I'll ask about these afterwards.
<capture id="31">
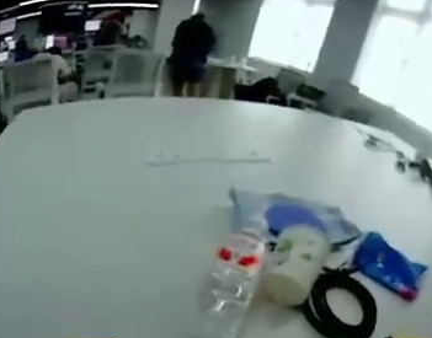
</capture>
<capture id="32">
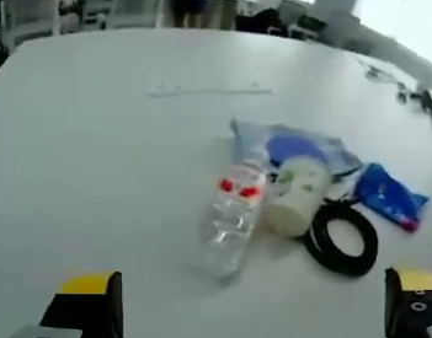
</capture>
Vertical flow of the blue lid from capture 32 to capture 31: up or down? Down.
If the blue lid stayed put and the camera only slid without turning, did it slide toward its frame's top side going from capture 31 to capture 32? No.
